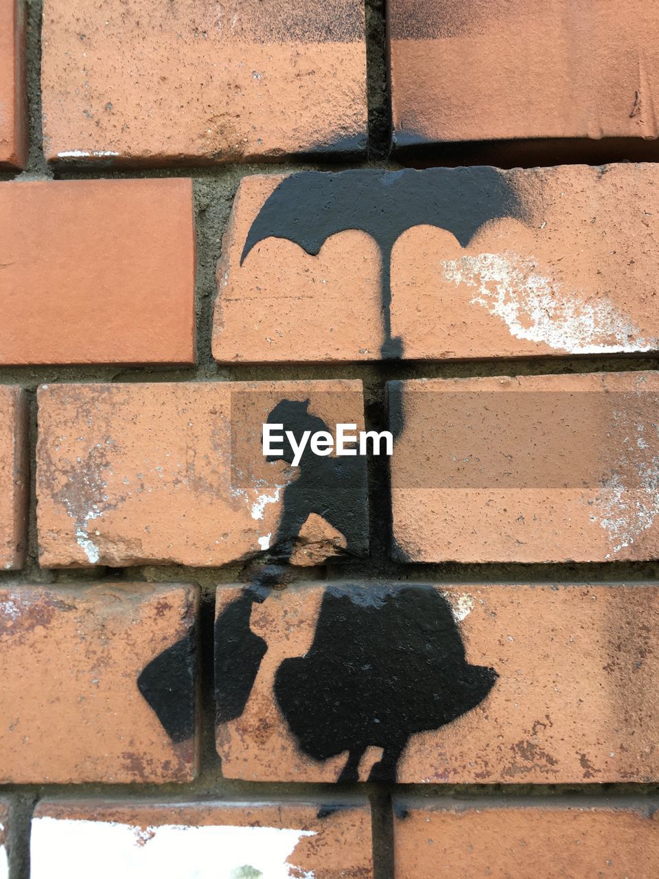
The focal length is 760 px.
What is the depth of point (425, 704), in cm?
25.6
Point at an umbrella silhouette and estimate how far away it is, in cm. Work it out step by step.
Location: (383, 212)
Edges: (251, 225), (517, 198)
Size in the image = √((517 − 251)² + (225 − 198)²) = 267 px
Physical size ≈ 9.3 cm
Distance = focal length × physical size ÷ size in the image = 760 × 9.3 ÷ 267 = 26.5 cm
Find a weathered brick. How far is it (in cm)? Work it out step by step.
Location: (192, 473)
Edges: (37, 473), (364, 476)
Size in the image = √((364 − 37)² + (476 − 473)²) = 327 px
Physical size ≈ 11.2 cm
Distance = focal length × physical size ÷ size in the image = 760 × 11.2 ÷ 327 = 26.0 cm
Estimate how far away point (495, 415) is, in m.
0.258
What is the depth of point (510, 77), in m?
0.262
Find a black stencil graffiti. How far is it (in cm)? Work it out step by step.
Location: (372, 625)
Edges: (341, 779), (385, 172)
Size in the image = √((385 − 341)² + (779 − 172)²) = 609 px
Physical size ≈ 20.7 cm
Distance = focal length × physical size ÷ size in the image = 760 × 20.7 ÷ 609 = 25.8 cm
